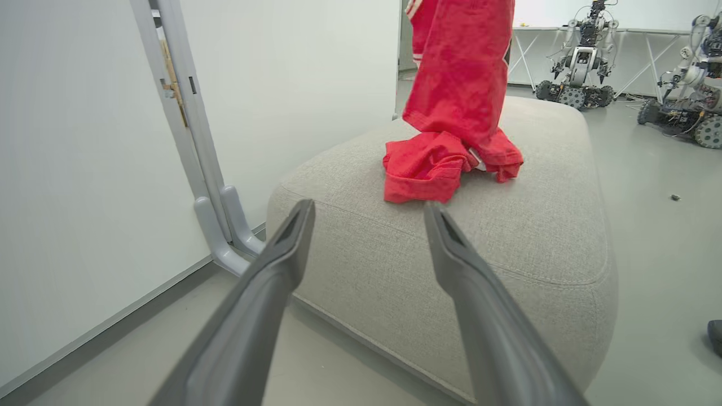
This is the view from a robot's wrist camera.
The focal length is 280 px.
* **the point at column 207, row 239 vs the point at column 287, row 281 nearer camera:** The point at column 287, row 281
* **depth at the point at column 193, row 186:** 62.5 centimeters
* **range the point at column 289, row 272 to the point at column 667, row 193:** 168.5 centimeters
* **the point at column 193, row 186 → the point at column 429, row 104 length:** 54.7 centimeters
* **proximity winner the point at column 667, row 193 vs the point at column 289, row 272:** The point at column 289, row 272
* **est. distance the point at column 287, row 281 to the point at column 371, row 41:** 119.0 centimeters
* **range to the point at column 371, row 41:** 108.6 centimeters
* **the point at column 429, row 104 range from camera:** 39.4 centimeters
